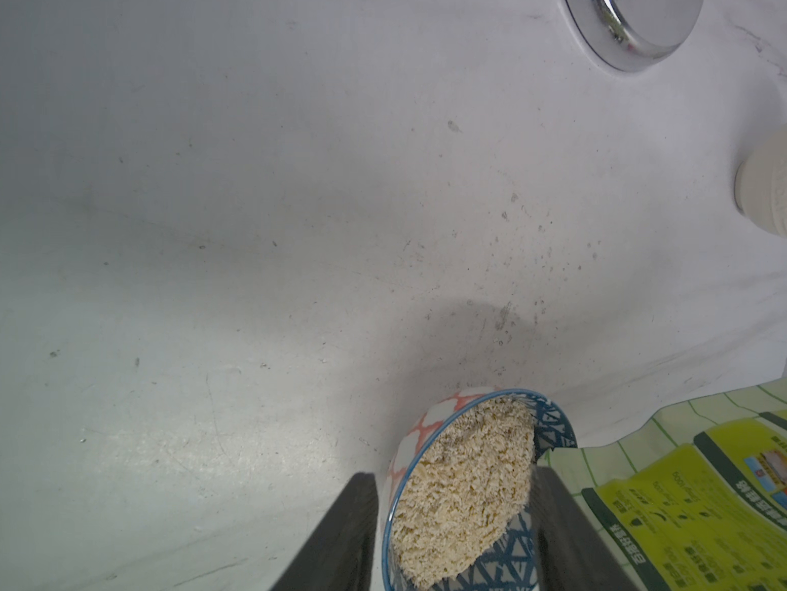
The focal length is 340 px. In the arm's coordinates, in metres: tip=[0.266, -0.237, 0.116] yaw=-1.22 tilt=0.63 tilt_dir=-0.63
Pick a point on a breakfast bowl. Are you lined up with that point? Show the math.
Breakfast bowl: at (511, 560)
Spot straight below the gripper: (342, 371)
Offset right in the picture ~ 0.078 m
Offset up in the picture ~ -0.105 m
Picture right, in the arm's axes = (cos(yaw), sin(yaw)) = (cos(-1.22), sin(-1.22)) = (0.344, -0.939)
Picture up, in the arm's axes = (-sin(yaw), cos(yaw)) = (0.939, 0.344)
Move = offset right * picture right + offset up * picture up = 0.078 * (0.344, -0.939) + (-0.105) * (0.939, 0.344) = (-0.072, -0.109) m
Goal = tip + move = (0.266, -0.237) + (-0.072, -0.109) = (0.194, -0.346) m
Distance to move = sqrt((-0.072)**2 + (-0.109)**2) = 0.131 m
Lined up (within 0.02 m)? 0.131 >= 0.02, so no
